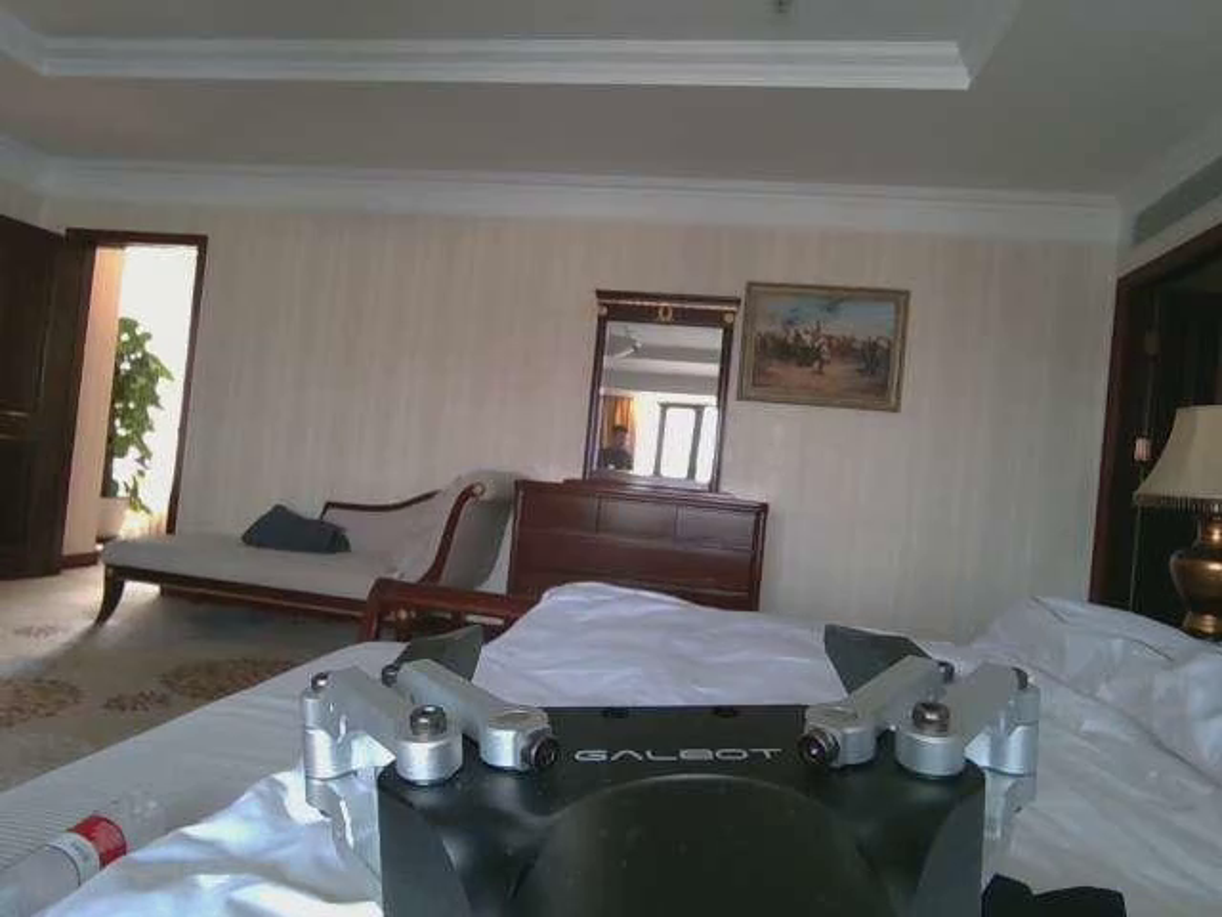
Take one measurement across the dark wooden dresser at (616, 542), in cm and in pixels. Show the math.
Physical size ≈ 108.4 cm
Endpoints: (514, 536), (762, 551)
Size in the image = √((762 − 514)² + (551 − 536)²) = 248 px
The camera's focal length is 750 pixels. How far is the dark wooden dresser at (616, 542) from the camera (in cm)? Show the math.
Depth = focal length × physical size / size in the image = 750 × 108.4 / 248 = 327.8 cm
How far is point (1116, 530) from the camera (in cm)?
323.5
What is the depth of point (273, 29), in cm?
294.7
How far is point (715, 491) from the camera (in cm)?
361.7
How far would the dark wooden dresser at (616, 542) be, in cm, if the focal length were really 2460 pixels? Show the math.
Depth = focal length × physical size / size in the image = 2460 × 108.4 / 248 = 1075.3 cm
